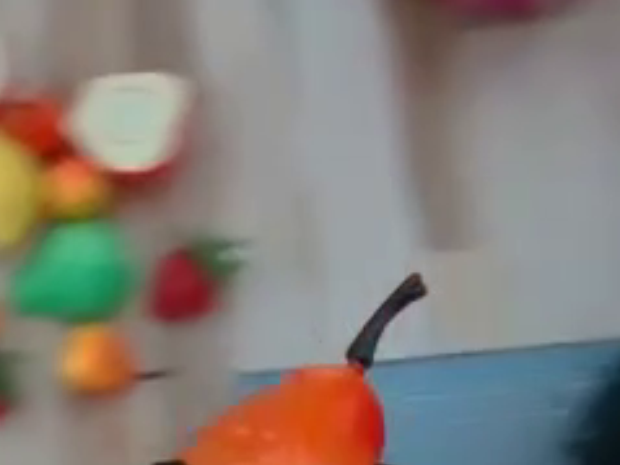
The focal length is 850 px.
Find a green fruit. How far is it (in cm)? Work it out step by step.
Location: (73, 284)
Edges: (19, 271), (133, 271)
Size in pixels = 133 - 19 = 114 px
Real size: about 5.3 cm
Distance from the camera = focal length * real size / size in pixels = 850 * 5.3 / 114 = 39.5 cm
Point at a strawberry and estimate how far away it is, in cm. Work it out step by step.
Location: (193, 274)
Edges: (195, 240), (195, 318)
Size in pixels = 318 - 240 = 78 px
Real size: about 3.5 cm
Distance from the camera = focal length * real size / size in pixels = 850 * 3.5 / 78 = 38.1 cm
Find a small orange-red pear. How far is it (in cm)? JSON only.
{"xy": [281, 461], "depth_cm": 9.7}
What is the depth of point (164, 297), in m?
0.384
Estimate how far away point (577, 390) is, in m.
0.259
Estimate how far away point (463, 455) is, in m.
0.257
